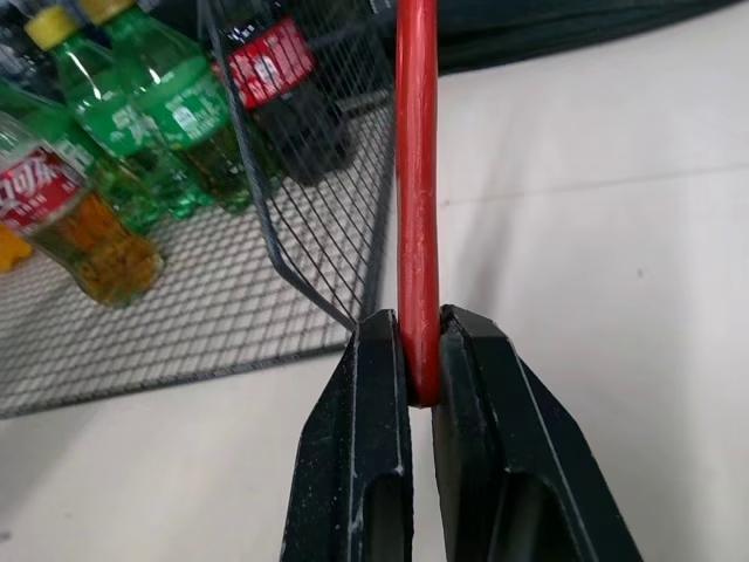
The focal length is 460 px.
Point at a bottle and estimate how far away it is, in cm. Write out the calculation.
Position in the image: (53, 207)
Endpoints: (36, 247), (94, 178)
Span in pixels = √((94 - 36)² + (247 - 178)²) = 90 px
True span ≈ 5.6 cm
Distance from the camera = focal length · true span / span in pixels = 460 · 5.6 / 90 = 28.6 cm
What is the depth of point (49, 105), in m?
0.33
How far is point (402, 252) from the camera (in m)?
0.09
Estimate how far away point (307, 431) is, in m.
0.07
